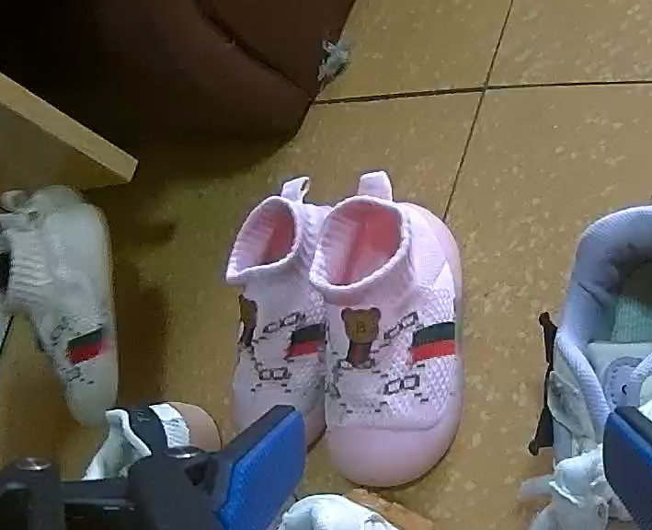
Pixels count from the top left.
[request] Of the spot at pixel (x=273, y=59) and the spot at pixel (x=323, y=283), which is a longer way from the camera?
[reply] Between the spot at pixel (x=273, y=59) and the spot at pixel (x=323, y=283), the one lying at greater depth is the spot at pixel (x=273, y=59).
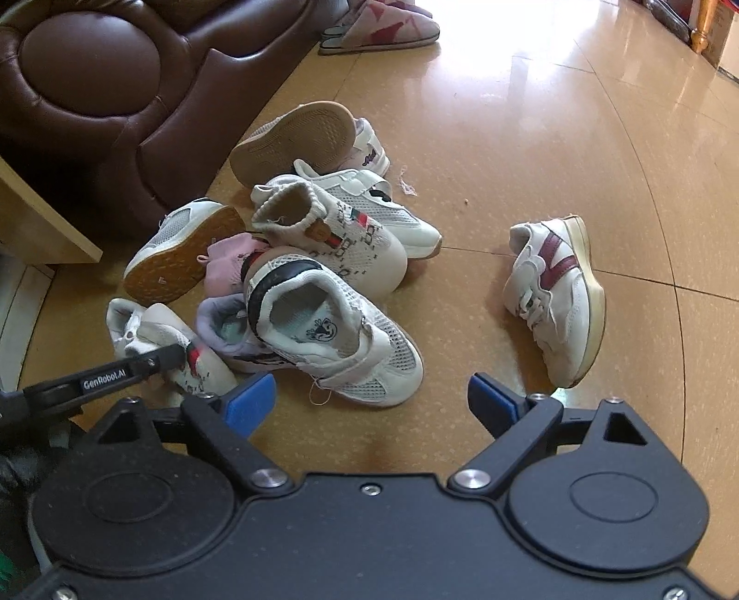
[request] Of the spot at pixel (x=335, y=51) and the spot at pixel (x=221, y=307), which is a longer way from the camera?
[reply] Between the spot at pixel (x=335, y=51) and the spot at pixel (x=221, y=307), the one lying at greater depth is the spot at pixel (x=335, y=51).
